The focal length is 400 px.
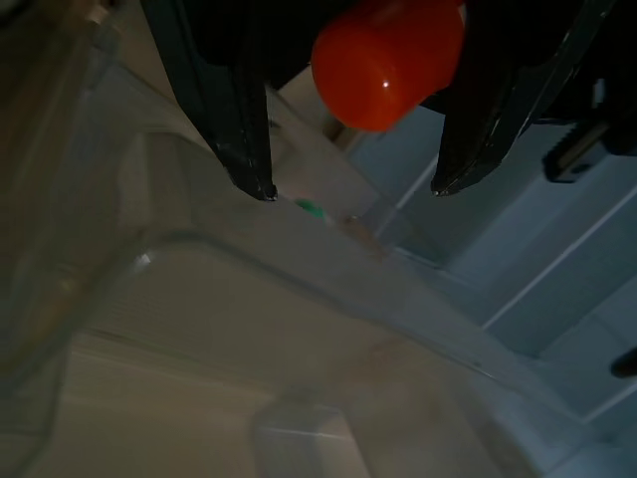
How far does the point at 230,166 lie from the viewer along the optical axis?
91 millimetres

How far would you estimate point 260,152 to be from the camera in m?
0.09

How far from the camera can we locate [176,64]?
7.0 cm

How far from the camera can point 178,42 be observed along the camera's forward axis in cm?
6.6

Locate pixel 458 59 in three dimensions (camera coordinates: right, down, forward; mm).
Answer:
(32, -42, 89)

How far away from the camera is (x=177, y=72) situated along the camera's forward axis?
71 mm

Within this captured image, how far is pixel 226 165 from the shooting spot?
0.302ft

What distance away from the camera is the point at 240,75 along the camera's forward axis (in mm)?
71

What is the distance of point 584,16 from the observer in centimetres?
6.2

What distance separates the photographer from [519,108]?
7.4 cm
